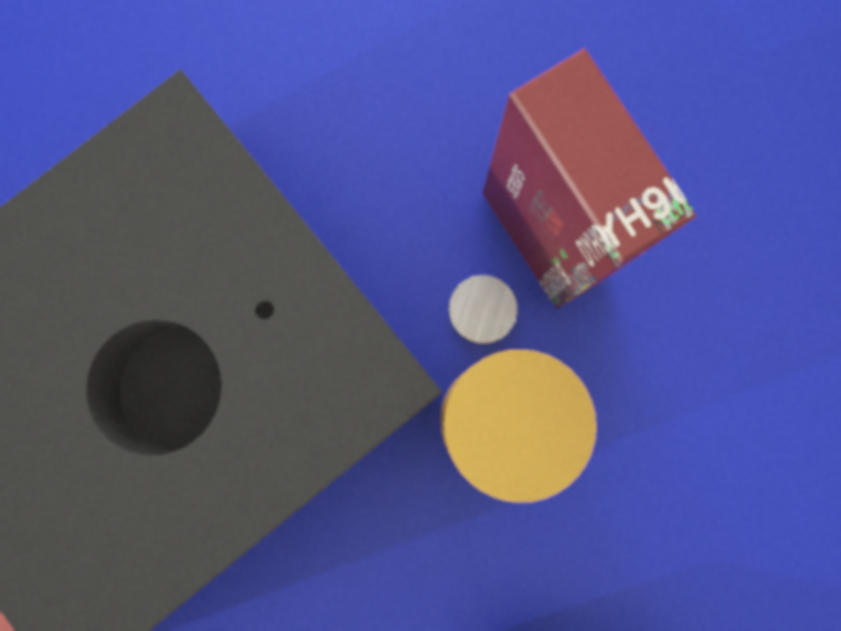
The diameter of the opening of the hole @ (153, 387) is 3.4 cm.
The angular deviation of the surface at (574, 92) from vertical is 90 degrees.
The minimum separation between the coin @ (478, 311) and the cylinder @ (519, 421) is 0.6 cm.
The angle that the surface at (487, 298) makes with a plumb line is 90 degrees.
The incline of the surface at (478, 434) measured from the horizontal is 0 degrees.
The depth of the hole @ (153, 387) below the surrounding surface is 2.3 cm.
